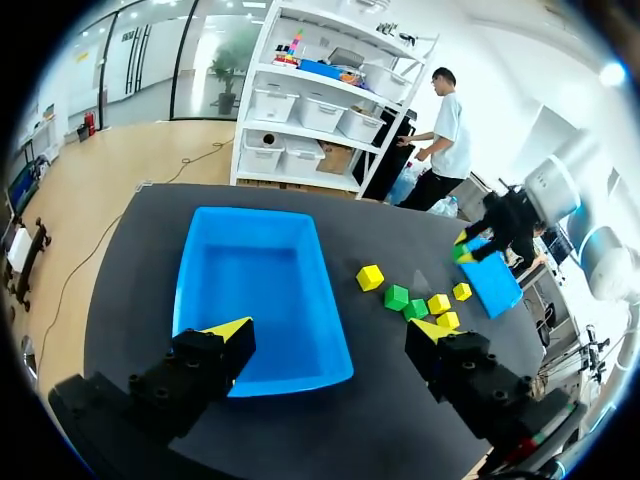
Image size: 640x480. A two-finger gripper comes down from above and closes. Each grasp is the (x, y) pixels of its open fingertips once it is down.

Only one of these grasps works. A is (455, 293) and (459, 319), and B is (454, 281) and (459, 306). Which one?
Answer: B

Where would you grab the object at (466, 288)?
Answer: [[456, 282], [462, 306]]

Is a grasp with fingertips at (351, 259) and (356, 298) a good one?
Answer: No

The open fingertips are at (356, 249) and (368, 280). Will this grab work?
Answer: No

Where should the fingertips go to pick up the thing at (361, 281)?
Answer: [[356, 267], [380, 292]]

